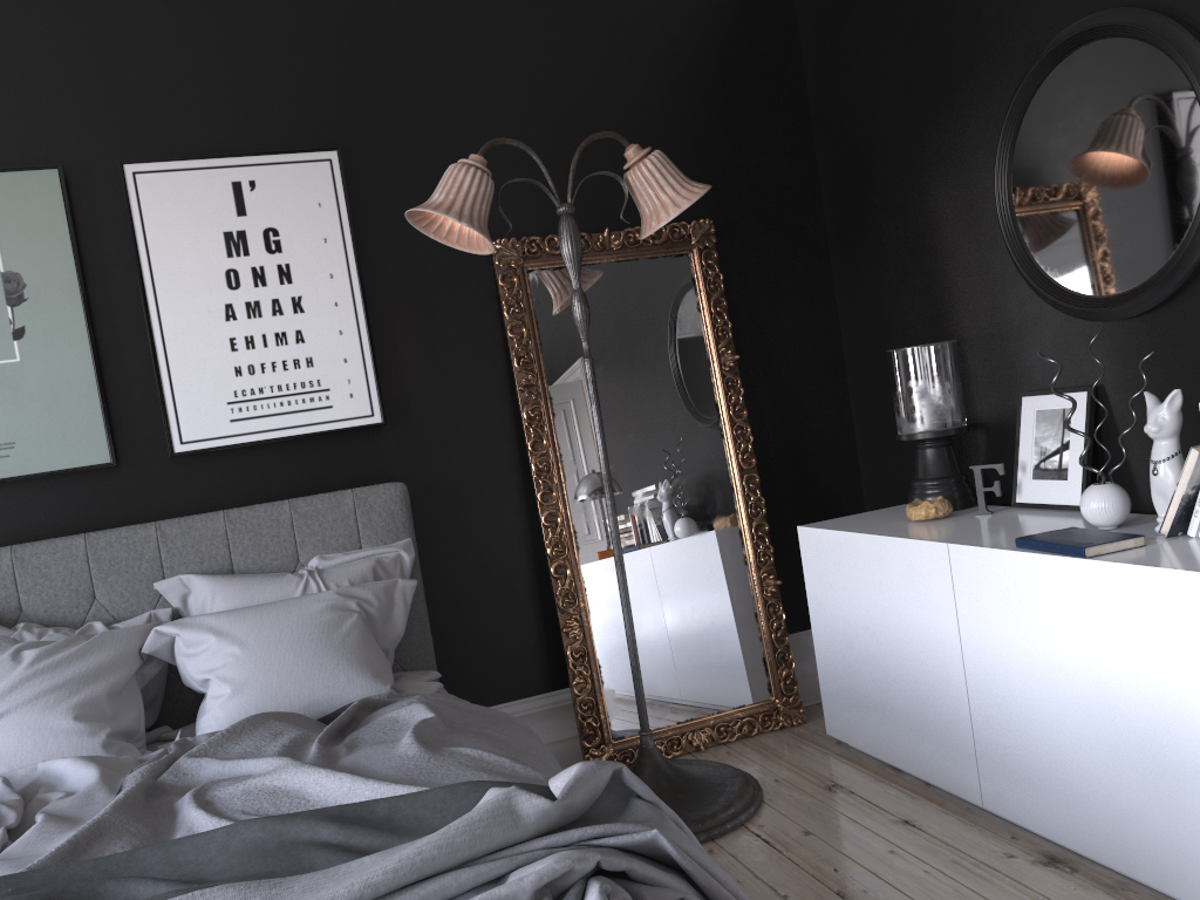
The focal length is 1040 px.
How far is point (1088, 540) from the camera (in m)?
2.82
